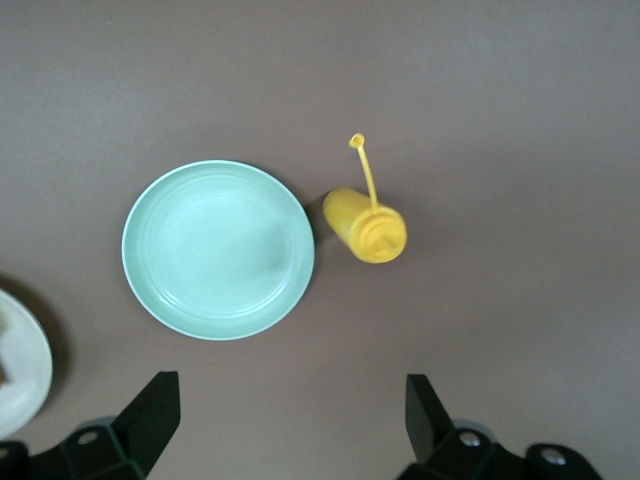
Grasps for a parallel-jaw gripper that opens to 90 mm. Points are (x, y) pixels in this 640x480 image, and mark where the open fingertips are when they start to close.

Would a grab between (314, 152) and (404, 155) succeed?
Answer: No

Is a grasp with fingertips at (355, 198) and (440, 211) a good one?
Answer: No

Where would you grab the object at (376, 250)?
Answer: [[333, 228], [405, 219]]

